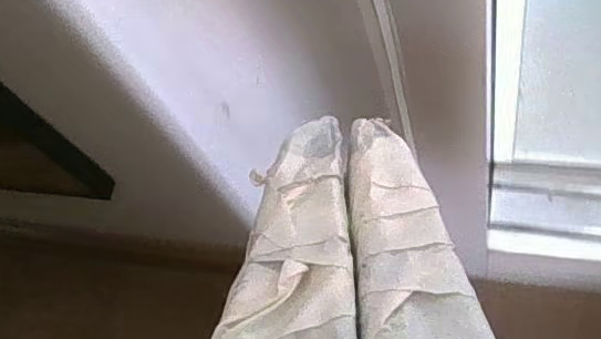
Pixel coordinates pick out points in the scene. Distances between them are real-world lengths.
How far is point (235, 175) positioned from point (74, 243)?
0.38 metres

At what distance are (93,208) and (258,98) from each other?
0.34m

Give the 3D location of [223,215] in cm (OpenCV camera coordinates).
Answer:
(-7.0, 4.1, 64.4)

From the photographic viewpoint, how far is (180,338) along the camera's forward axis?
0.80 metres

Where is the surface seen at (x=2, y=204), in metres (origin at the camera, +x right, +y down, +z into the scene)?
(-0.325, 0.038, 0.770)

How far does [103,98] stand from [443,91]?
216mm

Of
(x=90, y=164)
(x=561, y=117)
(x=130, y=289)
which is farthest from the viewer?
(x=130, y=289)

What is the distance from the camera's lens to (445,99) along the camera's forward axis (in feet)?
1.35

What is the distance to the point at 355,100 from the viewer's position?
1.361 ft

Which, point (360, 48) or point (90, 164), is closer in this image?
point (360, 48)

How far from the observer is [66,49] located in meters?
0.41

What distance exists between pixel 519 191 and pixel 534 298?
0.372ft

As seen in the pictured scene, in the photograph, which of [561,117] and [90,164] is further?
[561,117]

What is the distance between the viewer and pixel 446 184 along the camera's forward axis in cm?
52.7

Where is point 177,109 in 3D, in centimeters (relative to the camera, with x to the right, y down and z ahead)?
(-7.9, -3.8, 46.1)

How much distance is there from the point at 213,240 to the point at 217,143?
25.2 cm

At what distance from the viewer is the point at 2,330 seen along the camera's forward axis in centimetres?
85.4

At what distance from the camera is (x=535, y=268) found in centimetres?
71.3

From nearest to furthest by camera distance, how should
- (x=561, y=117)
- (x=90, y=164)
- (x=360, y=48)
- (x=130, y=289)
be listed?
(x=360, y=48) < (x=90, y=164) < (x=561, y=117) < (x=130, y=289)

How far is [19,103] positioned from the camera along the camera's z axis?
1.599ft

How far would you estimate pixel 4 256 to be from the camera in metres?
0.90

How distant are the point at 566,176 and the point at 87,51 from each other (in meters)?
0.49
